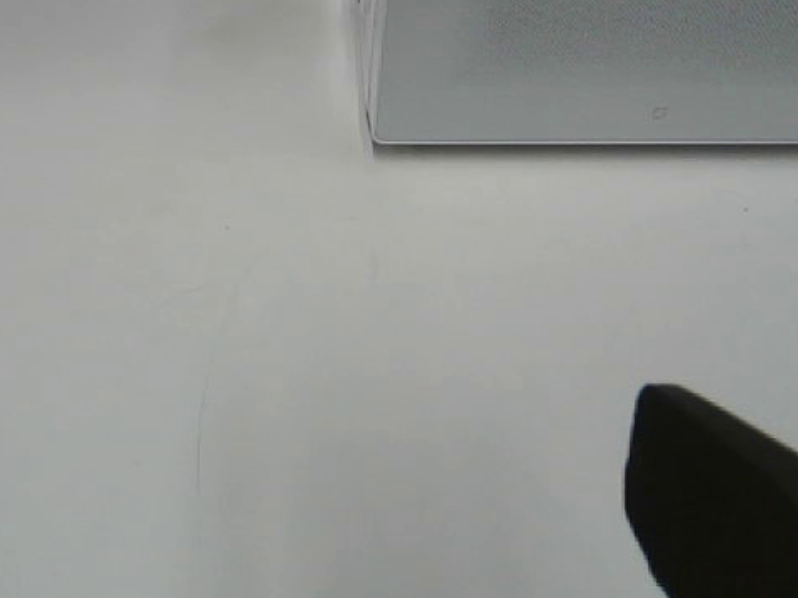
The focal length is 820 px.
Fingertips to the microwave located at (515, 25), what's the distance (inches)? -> 16.9 inches
